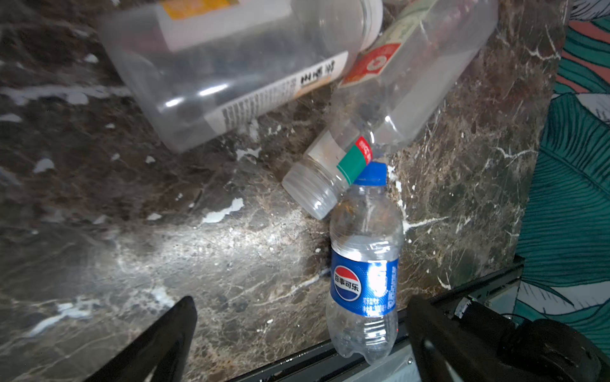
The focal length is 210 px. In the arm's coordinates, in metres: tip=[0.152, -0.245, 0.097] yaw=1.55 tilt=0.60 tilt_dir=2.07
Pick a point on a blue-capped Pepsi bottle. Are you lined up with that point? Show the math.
Blue-capped Pepsi bottle: pixel (367, 236)
Where the gripper would land if lowered vertically: (244, 237)
Gap right in the image ~ 0.082 m
Gap up in the image ~ 0.001 m
Image right, in the arm's axes = (cos(yaw), sin(yaw)) = (cos(1.55), sin(1.55)) = (0.021, 1.000)
Image up, in the arm's axes = (-sin(yaw), cos(yaw)) = (-1.000, 0.021)
Move = gap right * image right + gap up * image up = 0.082 * (0.021, 1.000) + 0.001 * (-1.000, 0.021) = (0.001, 0.082) m
Target = tip + move = (0.152, -0.245) + (0.001, 0.082) = (0.153, -0.163) m
Length of the move = sqrt(0.001**2 + 0.082**2) = 0.082 m
Lined up (within 0.02 m)? 0.082 >= 0.02, so no
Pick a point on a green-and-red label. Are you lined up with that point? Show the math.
Green-and-red label: pixel (359, 157)
Where the gripper would land if lowered vertically: (244, 237)
Gap right in the image ~ 0.067 m
Gap up in the image ~ 0.058 m
Image right, in the arm's axes = (cos(yaw), sin(yaw)) = (cos(1.55), sin(1.55)) = (0.021, 1.000)
Image up, in the arm's axes = (-sin(yaw), cos(yaw)) = (-1.000, 0.021)
Move = gap right * image right + gap up * image up = 0.067 * (0.021, 1.000) + 0.058 * (-1.000, 0.021) = (-0.057, 0.068) m
Target = tip + move = (0.152, -0.245) + (-0.057, 0.068) = (0.095, -0.177) m
Length of the move = sqrt((-0.057)**2 + 0.068**2) = 0.089 m
Lined up (within 0.02 m)? 0.089 >= 0.02, so no
